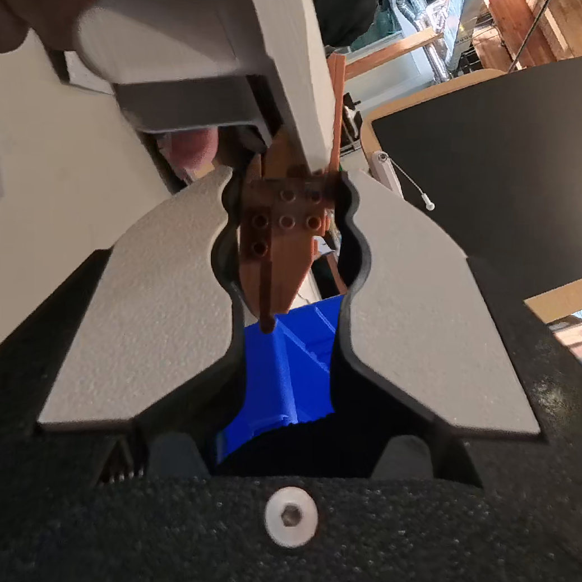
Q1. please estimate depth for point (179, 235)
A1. About 9.7 centimetres from the camera.

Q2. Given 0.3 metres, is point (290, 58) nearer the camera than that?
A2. yes

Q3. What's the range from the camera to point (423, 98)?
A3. The depth is 57.4 centimetres.

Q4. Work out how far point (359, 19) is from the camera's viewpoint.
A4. 129.4 centimetres from the camera.

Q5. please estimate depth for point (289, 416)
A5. Maybe 27.3 centimetres.

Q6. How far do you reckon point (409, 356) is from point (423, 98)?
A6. Straight line: 59.1 centimetres.

